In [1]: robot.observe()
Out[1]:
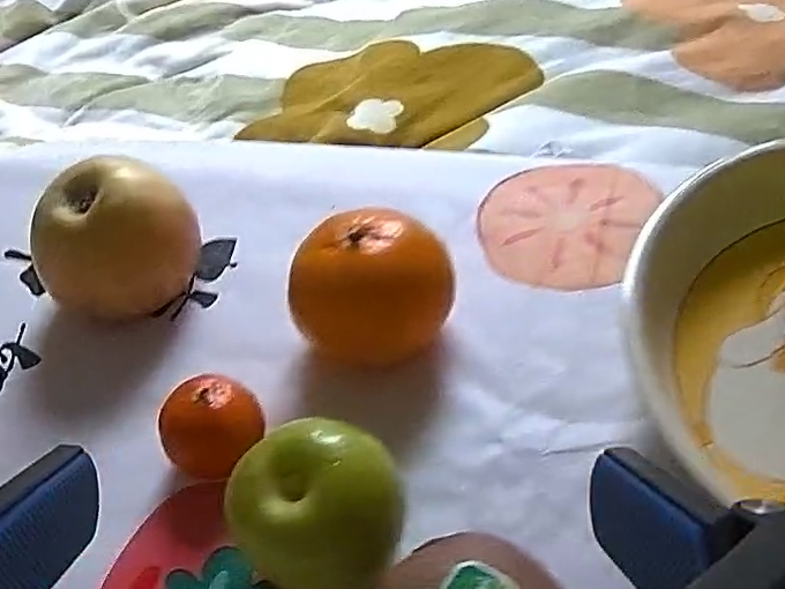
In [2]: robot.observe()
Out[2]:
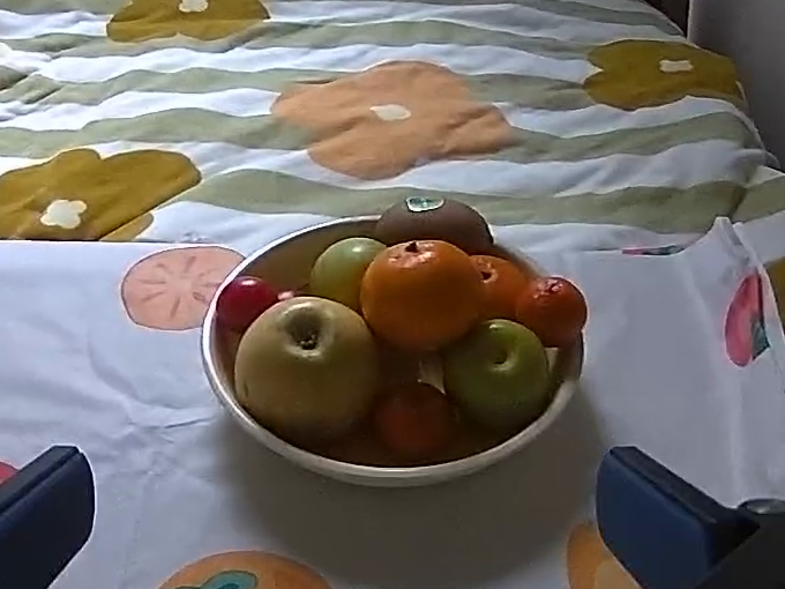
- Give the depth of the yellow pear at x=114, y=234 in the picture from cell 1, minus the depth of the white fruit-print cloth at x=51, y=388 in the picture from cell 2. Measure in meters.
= -0.128
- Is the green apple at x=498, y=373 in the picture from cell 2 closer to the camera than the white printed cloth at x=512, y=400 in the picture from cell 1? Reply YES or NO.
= NO
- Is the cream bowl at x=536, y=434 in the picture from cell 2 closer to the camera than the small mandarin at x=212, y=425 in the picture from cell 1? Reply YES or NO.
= NO
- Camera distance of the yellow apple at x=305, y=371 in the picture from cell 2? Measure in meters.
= 0.393
